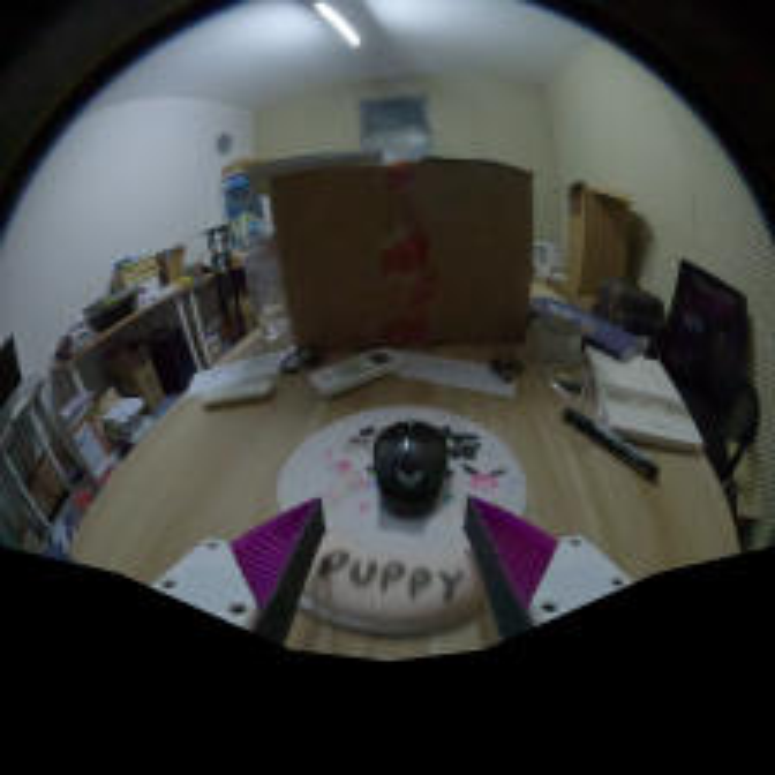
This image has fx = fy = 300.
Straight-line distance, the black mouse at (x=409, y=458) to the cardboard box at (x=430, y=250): 330 mm.
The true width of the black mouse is 58 mm.
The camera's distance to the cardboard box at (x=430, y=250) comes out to 431 mm.
